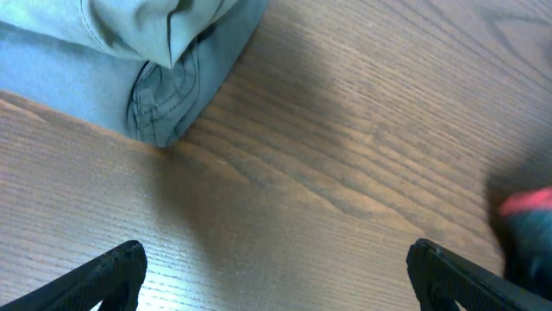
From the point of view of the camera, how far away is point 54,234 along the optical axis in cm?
16.7

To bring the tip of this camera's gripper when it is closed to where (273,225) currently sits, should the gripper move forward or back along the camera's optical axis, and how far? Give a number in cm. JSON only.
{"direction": "forward", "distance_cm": 11.1}

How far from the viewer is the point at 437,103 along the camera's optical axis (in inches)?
10.55

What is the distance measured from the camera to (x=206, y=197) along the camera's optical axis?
0.195 metres

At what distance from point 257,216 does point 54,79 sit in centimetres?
14.5

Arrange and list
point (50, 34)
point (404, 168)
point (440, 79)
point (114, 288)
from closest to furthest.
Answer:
point (114, 288)
point (50, 34)
point (404, 168)
point (440, 79)

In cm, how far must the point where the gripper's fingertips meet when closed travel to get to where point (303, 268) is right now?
12.5

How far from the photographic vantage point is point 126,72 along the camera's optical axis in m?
0.150

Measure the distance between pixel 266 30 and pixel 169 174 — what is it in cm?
13.5

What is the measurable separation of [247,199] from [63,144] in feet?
0.402

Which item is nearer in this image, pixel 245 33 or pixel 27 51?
pixel 27 51

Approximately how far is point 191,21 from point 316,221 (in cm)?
15.9

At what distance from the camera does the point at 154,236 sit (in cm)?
18.3

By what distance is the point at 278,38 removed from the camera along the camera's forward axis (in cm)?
22.8

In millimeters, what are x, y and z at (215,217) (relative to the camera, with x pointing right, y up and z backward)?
(-44, -43, -195)

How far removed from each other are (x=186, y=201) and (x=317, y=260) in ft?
0.349

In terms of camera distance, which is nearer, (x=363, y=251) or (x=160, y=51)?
(x=160, y=51)

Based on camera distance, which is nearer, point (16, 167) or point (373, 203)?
point (16, 167)

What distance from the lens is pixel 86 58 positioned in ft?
0.479

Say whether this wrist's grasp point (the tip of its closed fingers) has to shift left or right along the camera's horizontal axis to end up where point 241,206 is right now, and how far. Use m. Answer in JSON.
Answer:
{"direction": "left", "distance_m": 0.026}

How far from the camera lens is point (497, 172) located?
0.278 metres

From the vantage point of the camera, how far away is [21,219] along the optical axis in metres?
0.164

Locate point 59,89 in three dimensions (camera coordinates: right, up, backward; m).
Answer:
(-0.117, 0.036, -0.149)

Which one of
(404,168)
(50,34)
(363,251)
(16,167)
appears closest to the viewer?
(50,34)

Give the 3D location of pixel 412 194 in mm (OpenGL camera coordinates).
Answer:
(118, -34, -245)

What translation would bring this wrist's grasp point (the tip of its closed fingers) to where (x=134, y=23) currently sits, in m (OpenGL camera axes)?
(-0.062, 0.091, -0.026)

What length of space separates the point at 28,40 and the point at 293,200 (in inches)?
7.21
